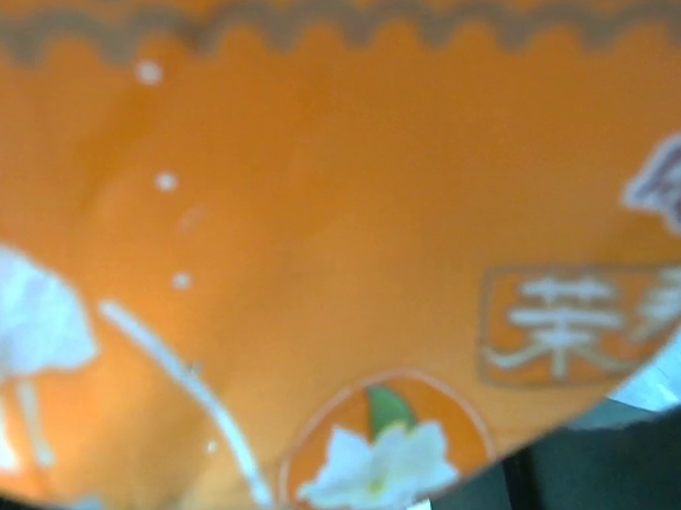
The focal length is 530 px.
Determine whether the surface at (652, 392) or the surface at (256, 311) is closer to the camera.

the surface at (256, 311)

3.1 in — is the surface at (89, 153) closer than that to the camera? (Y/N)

Y

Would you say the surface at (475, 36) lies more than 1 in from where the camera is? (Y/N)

Y

